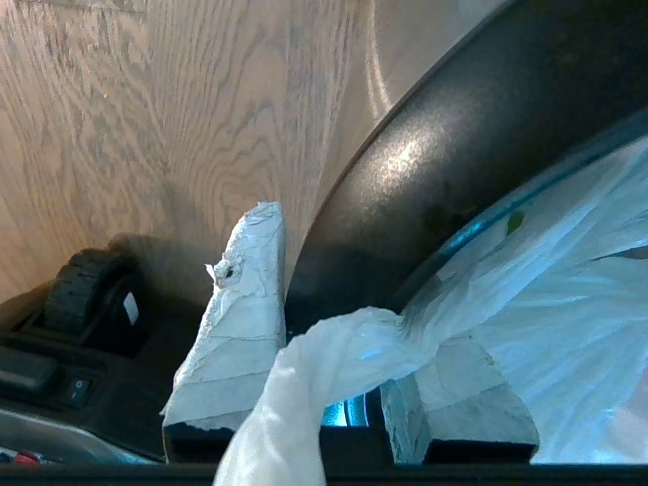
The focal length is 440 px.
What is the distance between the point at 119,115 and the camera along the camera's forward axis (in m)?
0.455

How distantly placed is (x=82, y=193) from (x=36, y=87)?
0.138 meters

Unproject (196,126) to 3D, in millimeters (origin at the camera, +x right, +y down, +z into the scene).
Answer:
(-136, -123, 449)

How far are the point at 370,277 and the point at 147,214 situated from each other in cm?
49.0

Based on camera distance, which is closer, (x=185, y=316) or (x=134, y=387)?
(x=134, y=387)

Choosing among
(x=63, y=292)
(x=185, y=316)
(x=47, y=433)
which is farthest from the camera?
(x=185, y=316)

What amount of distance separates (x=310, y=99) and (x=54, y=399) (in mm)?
378

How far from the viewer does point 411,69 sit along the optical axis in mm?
384

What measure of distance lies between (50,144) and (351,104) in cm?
36.3

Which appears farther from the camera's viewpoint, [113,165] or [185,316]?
[185,316]

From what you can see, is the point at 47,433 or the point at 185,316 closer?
the point at 47,433

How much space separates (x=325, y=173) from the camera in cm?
46.1

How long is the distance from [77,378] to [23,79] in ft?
1.071

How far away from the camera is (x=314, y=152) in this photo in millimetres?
448

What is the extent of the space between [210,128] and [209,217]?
118 mm

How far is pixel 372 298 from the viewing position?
11.3 cm

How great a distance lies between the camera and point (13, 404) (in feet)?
1.253

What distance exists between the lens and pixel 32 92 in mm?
453

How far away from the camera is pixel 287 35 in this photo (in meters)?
0.380

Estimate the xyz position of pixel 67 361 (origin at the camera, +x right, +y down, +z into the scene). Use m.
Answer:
(-0.266, 0.122, 0.425)

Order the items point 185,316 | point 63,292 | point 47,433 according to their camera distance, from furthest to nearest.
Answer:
1. point 185,316
2. point 63,292
3. point 47,433

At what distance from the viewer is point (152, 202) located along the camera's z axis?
0.526 m

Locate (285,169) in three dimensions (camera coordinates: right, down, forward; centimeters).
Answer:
(-4.3, -7.8, 46.5)
